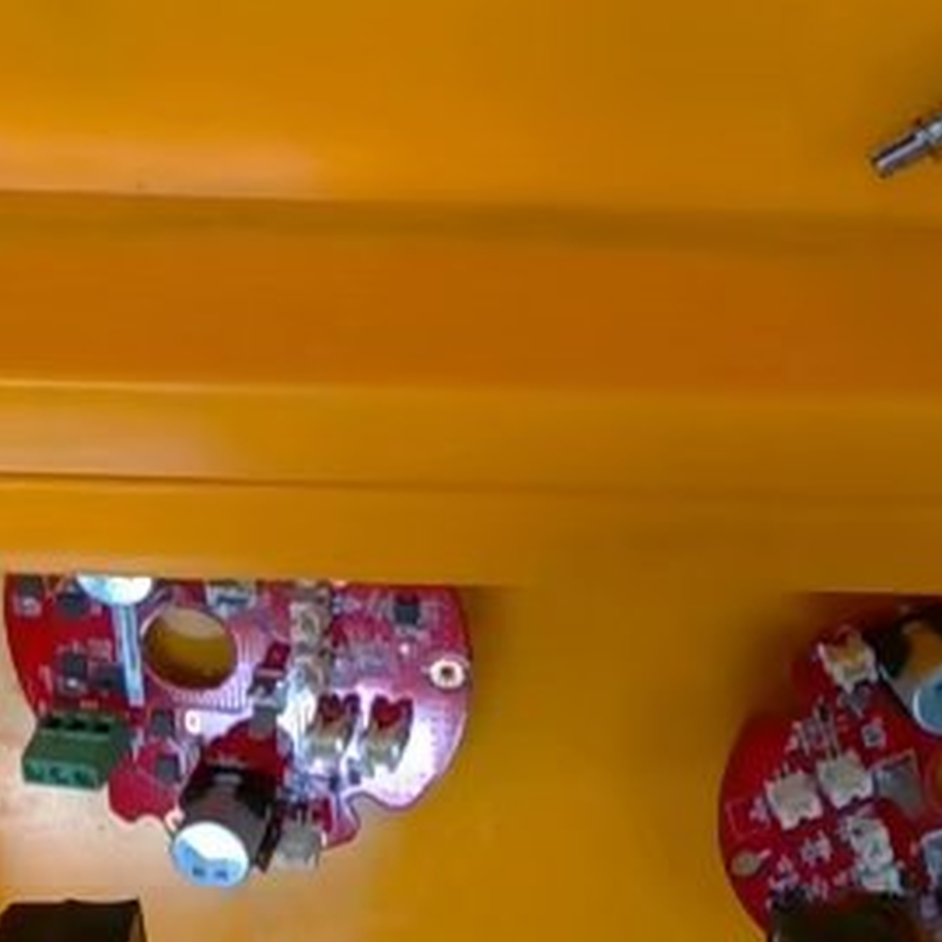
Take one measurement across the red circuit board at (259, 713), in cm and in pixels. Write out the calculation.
Physical size ≈ 8.6 cm
Opposite edges: (35, 710), (465, 716)
Size in the image = √((465 − 35)² + (716 − 710)²) = 430 px
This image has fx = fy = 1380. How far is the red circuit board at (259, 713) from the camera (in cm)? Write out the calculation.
Distance = focal length × physical size ÷ size in the image = 1380 × 8.6 ÷ 430 = 27.6 cm
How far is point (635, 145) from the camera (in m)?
0.237
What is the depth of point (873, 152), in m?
0.235
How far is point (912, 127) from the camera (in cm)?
23.1
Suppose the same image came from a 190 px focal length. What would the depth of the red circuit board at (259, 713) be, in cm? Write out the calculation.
Distance = focal length × physical size ÷ size in the image = 190 × 8.6 ÷ 430 = 3.8 cm
